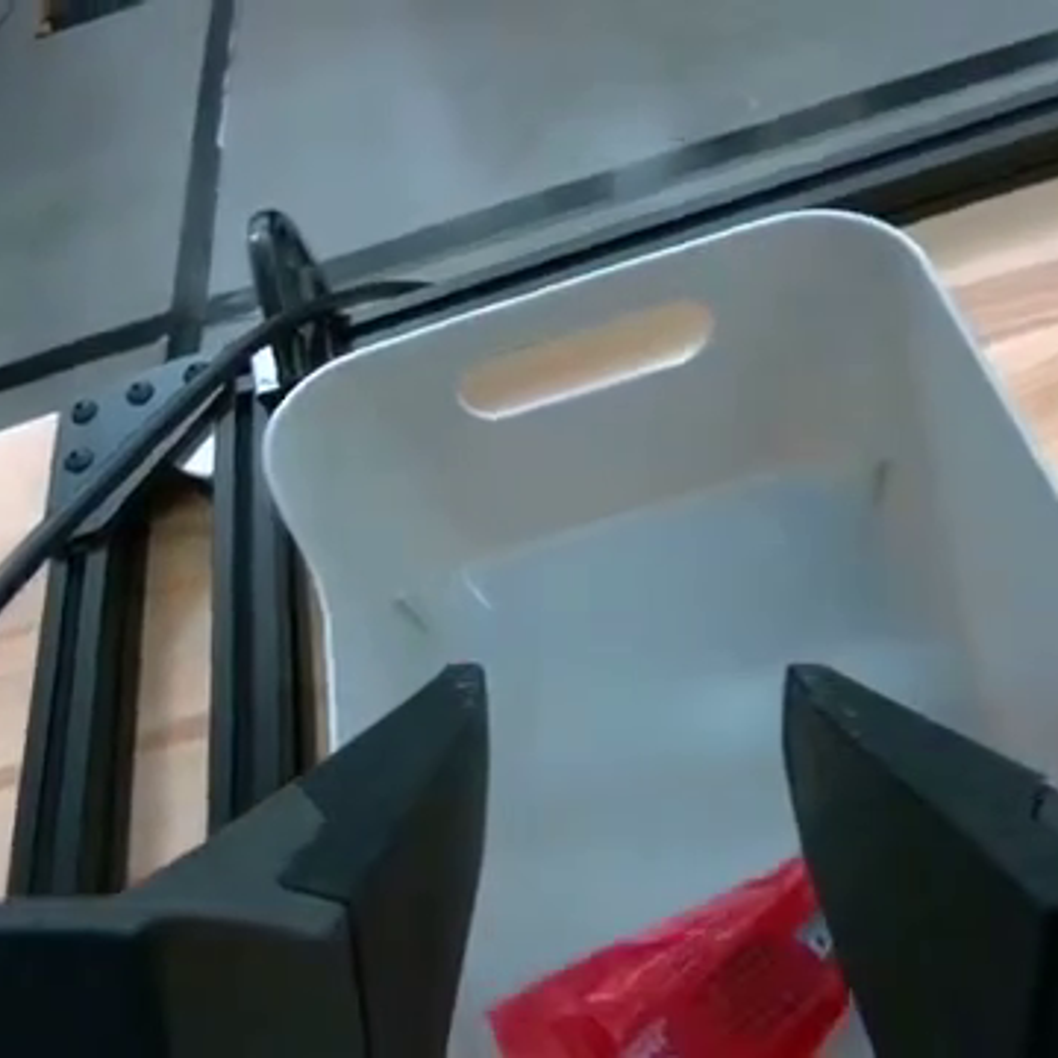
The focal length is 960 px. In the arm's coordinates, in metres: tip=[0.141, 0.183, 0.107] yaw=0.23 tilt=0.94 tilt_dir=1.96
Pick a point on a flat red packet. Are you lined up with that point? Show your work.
Flat red packet: at (692, 971)
Spot straight below the gripper: (714, 906)
Error right in the image ~ -0.005 m
Error up in the image ~ -0.012 m
Image right, in the arm's axes = (cos(yaw), sin(yaw)) = (cos(0.23), sin(0.23)) = (0.974, 0.228)
Image up, in the arm's axes = (-sin(yaw), cos(yaw)) = (-0.228, 0.974)
Move = error right * image right + error up * image up = -0.005 * (0.974, 0.228) + (-0.012) * (-0.228, 0.974) = (-0.002, -0.013) m
Goal = tip + move = (0.141, 0.183) + (-0.002, -0.013) = (0.139, 0.170) m
Length of the move = sqrt((-0.002)**2 + (-0.013)**2) = 0.013 m
Lined up (within 0.02 m)? 0.013 < 0.02, so yes
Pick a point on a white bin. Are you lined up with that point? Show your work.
White bin: at (783, 504)
Spot straight below the gripper: (714, 906)
Error right in the image ~ 0.027 m
Error up in the image ~ 0.099 m
Image right, in the arm's axes = (cos(yaw), sin(yaw)) = (cos(0.23), sin(0.23)) = (0.974, 0.228)
Image up, in the arm's axes = (-sin(yaw), cos(yaw)) = (-0.228, 0.974)
Move = error right * image right + error up * image up = 0.027 * (0.974, 0.228) + 0.099 * (-0.228, 0.974) = (0.004, 0.103) m
Goal = tip + move = (0.141, 0.183) + (0.004, 0.103) = (0.145, 0.286) m
Length of the move = sqrt(0.004**2 + 0.103**2) = 0.103 m
Lined up (within 0.02 m)? 0.103 >= 0.02, so no
